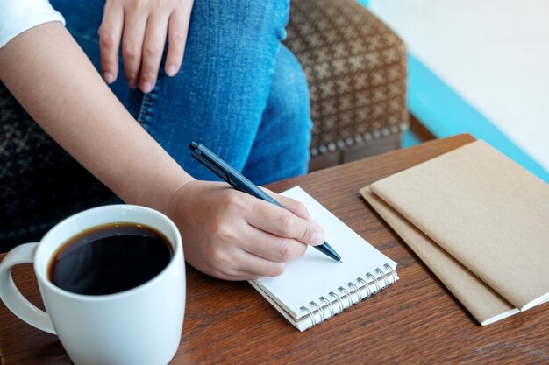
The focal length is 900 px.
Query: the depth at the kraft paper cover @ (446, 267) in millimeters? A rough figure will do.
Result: 699mm
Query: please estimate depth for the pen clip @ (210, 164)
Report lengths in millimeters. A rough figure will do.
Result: 661mm
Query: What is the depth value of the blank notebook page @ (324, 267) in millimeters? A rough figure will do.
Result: 696mm
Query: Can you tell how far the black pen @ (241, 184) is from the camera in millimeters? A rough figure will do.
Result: 676mm
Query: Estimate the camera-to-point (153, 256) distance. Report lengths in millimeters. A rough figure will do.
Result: 602mm
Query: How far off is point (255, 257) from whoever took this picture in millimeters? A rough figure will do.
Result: 672mm
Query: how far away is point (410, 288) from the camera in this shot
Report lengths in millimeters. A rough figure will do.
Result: 688mm
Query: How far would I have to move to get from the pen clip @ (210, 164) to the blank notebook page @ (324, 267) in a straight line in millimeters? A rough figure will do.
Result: 121mm
